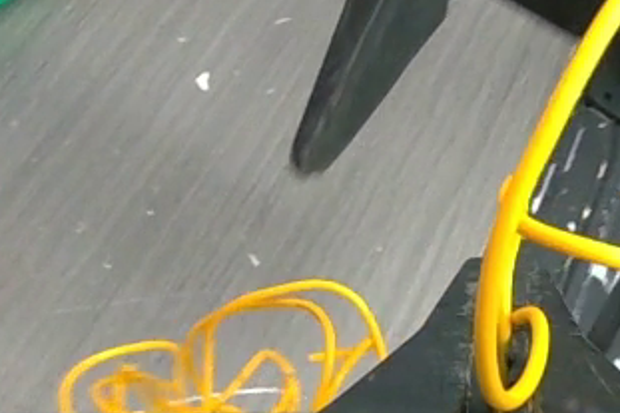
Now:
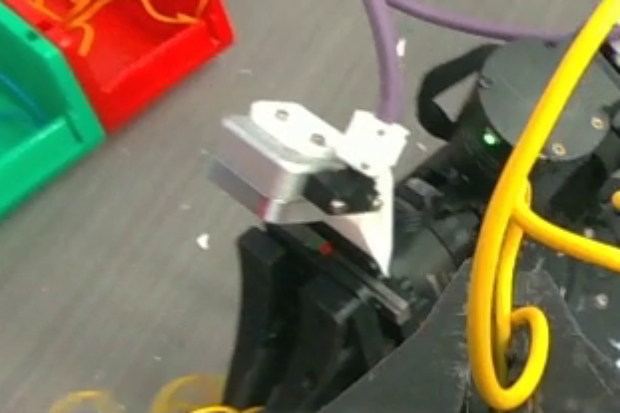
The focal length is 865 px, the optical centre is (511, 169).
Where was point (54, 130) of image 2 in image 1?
out of view
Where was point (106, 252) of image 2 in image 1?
[88, 85]
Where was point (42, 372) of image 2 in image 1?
[13, 219]
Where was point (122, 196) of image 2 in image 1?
[107, 21]
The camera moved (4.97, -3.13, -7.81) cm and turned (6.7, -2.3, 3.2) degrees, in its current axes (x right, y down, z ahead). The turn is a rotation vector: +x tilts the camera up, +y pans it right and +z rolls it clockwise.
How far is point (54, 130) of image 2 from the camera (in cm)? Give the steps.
Same point in image 1: out of view, so can't triangulate
Depth ≈ 51.6 cm
